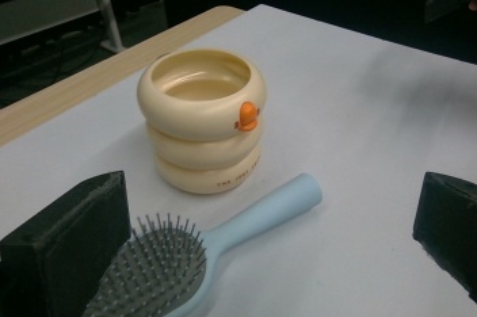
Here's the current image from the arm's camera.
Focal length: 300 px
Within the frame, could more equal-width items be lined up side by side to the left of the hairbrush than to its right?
No
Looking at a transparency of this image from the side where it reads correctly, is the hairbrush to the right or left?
Left
